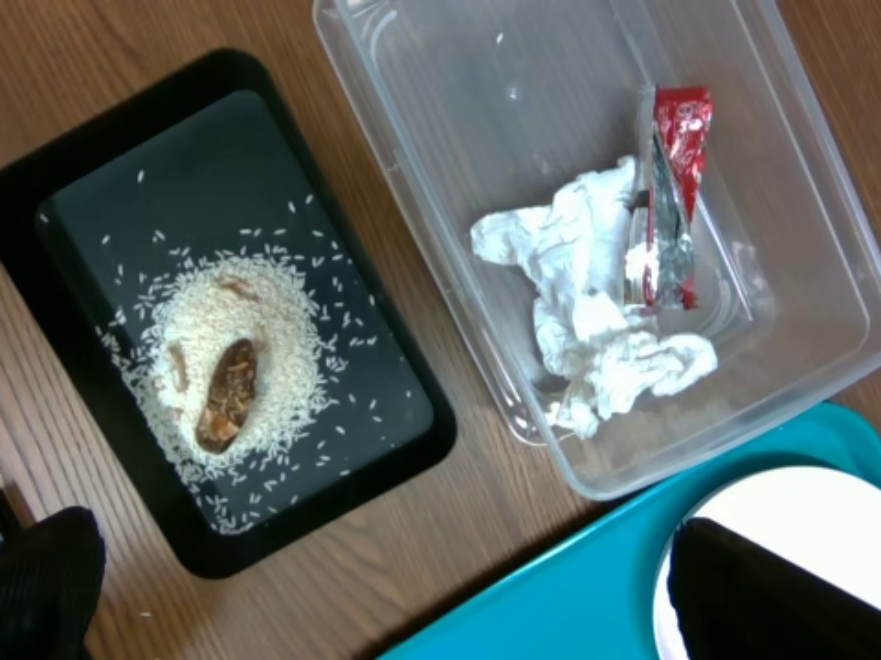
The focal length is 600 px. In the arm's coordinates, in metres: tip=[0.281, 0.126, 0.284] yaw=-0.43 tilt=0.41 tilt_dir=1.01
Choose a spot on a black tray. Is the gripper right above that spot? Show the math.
Black tray: pixel (226, 165)
Going straight down, the gripper lands at: (361, 361)
Gap right in the image ~ -0.084 m
Gap up in the image ~ 0.122 m
Image right, in the arm's axes = (cos(yaw), sin(yaw)) = (cos(-0.43), sin(-0.43)) = (0.909, -0.417)
Image up, in the arm's axes = (-sin(yaw), cos(yaw)) = (0.417, 0.909)
Move = gap right * image right + gap up * image up = -0.084 * (0.909, -0.417) + 0.122 * (0.417, 0.909) = (-0.025, 0.146) m
New position = tip + move = (0.281, 0.126) + (-0.025, 0.146) = (0.256, 0.272) m
Distance to move = sqrt((-0.025)**2 + 0.146**2) = 0.148 m
Lined up (within 0.02 m)? 0.148 >= 0.02, so no
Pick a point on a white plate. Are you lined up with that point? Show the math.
White plate: pixel (810, 512)
Going straight down, the gripper lands at: (361, 361)
Gap right in the image ~ 0.301 m
Gap up in the image ~ -0.098 m
Image right, in the arm's axes = (cos(yaw), sin(yaw)) = (cos(-0.43), sin(-0.43)) = (0.909, -0.417)
Image up, in the arm's axes = (-sin(yaw), cos(yaw)) = (0.417, 0.909)
Move = gap right * image right + gap up * image up = 0.301 * (0.909, -0.417) + (-0.098) * (0.417, 0.909) = (0.233, -0.215) m
New position = tip + move = (0.281, 0.126) + (0.233, -0.215) = (0.514, -0.089) m
Distance to move = sqrt(0.233**2 + (-0.215)**2) = 0.317 m
Lined up (within 0.02 m)? 0.317 >= 0.02, so no
